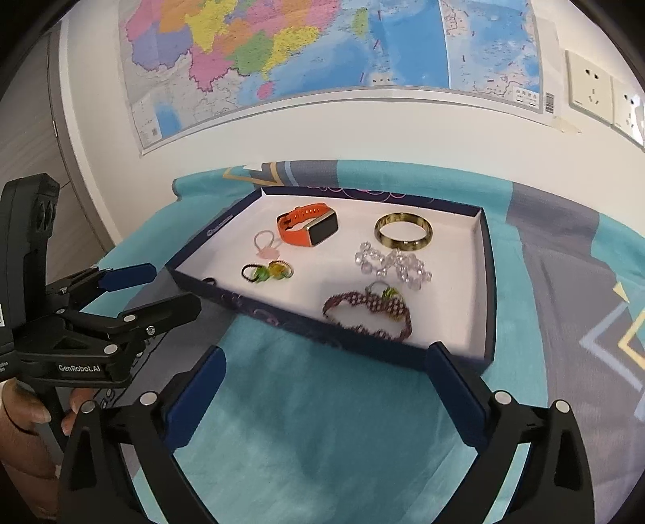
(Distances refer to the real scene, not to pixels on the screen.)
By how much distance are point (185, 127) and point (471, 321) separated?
609mm

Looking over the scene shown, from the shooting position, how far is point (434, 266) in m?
0.210

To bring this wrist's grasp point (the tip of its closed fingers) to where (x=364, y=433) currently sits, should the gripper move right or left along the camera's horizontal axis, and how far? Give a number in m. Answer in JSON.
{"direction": "right", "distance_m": 0.022}

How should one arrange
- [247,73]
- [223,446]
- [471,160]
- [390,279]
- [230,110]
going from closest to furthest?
[223,446] → [390,279] → [471,160] → [247,73] → [230,110]

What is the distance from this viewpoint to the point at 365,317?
0.181 m

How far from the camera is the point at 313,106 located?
0.303m

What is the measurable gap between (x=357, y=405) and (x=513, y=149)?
348 millimetres

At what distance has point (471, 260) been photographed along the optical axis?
0.681 ft

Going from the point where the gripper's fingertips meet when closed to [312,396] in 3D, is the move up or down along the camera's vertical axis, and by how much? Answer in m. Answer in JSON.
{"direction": "down", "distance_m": 0.038}

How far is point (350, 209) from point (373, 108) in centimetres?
15.4

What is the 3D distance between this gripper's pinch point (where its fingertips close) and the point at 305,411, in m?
0.048

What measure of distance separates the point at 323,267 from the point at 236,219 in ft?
0.505

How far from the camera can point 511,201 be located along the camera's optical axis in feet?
0.818

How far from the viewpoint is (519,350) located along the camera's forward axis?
0.440 feet

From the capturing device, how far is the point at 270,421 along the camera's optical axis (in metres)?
0.133

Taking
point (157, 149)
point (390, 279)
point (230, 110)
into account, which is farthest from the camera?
point (157, 149)

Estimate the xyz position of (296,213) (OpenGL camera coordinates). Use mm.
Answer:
(-34, 77, -285)

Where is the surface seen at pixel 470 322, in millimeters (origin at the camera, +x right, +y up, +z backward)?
(110, -33, -161)

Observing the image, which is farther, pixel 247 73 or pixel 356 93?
pixel 247 73

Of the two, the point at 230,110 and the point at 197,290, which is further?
the point at 230,110

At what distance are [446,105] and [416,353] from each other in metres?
0.301

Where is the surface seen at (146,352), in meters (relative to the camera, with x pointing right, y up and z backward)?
(-0.167, -0.070, -0.181)

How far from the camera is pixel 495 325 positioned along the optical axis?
0.123 meters

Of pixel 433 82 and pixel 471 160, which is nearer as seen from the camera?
pixel 433 82

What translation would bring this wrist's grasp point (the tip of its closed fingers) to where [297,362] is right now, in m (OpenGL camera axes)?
(-0.020, -0.022, -0.034)

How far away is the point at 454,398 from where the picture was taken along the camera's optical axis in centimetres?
7.7

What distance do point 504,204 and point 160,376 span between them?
0.431 meters
